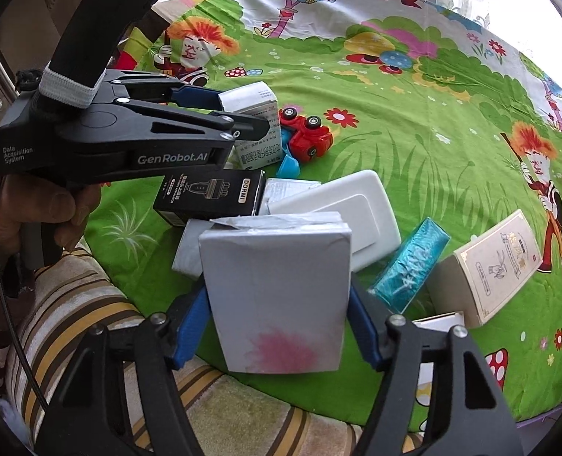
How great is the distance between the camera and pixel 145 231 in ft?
0.626

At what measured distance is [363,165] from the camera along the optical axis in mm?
197

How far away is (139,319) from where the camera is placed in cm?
14.7

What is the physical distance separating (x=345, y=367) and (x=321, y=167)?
0.167 m

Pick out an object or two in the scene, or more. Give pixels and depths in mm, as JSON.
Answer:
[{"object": "printed applicator drawing", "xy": [209, 196], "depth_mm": 154}, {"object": "striped fabric cushion", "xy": [101, 317], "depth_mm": 121}, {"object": "red toy car", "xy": [307, 135], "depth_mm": 183}, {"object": "white rounded plastic case", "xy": [350, 213], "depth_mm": 139}, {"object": "teal glossy carton", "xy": [412, 265], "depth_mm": 125}]

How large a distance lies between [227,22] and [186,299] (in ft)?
1.495

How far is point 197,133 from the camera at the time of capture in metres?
0.089

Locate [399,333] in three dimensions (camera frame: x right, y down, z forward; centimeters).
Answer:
(4.2, 3.8, 6.8)

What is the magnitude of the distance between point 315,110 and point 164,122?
0.657 feet

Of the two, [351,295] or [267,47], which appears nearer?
[351,295]

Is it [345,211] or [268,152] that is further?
[268,152]

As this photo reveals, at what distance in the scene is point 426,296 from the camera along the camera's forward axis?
142mm

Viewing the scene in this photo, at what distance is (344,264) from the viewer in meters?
0.091

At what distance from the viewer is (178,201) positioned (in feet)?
0.508

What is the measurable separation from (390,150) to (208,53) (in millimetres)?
319

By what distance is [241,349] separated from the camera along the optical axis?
110 millimetres

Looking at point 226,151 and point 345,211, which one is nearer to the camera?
point 226,151

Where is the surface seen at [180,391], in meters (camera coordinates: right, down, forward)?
(-0.060, 0.101, 0.103)
